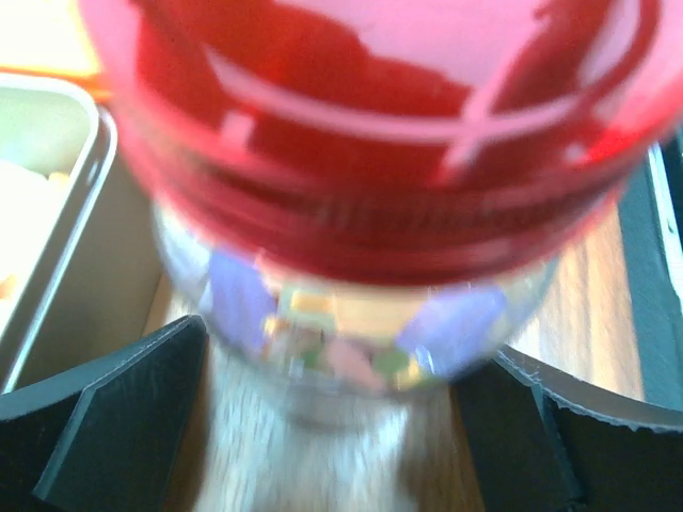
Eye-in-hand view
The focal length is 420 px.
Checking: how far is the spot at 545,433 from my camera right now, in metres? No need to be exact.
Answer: approx. 0.08 metres
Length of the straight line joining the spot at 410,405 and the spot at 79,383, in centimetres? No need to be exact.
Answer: approx. 10 centimetres
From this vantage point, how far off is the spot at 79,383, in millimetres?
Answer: approx. 85 millimetres
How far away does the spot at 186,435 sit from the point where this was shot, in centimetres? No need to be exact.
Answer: approx. 14 centimetres
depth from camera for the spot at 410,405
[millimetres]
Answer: approx. 145 millimetres
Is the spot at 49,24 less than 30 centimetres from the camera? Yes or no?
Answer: yes
